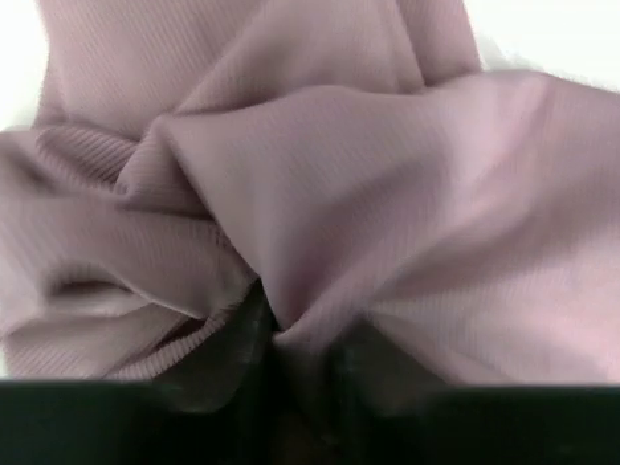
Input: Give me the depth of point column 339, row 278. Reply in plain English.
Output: Relative to the camera, point column 339, row 278 sits at a depth of 0.123 m.
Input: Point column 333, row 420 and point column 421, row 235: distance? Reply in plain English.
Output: The direct distance between point column 333, row 420 and point column 421, row 235 works out to 0.048 m.
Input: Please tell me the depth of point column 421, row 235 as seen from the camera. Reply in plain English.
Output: The z-distance from the camera to point column 421, row 235 is 0.125 m.
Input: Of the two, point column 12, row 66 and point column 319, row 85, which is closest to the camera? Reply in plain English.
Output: Of point column 12, row 66 and point column 319, row 85, the one in front from the camera's view is point column 319, row 85.
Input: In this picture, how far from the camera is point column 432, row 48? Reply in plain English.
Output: The estimated depth of point column 432, row 48 from the camera is 0.133 m.
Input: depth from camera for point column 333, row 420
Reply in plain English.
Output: The depth of point column 333, row 420 is 0.118 m.
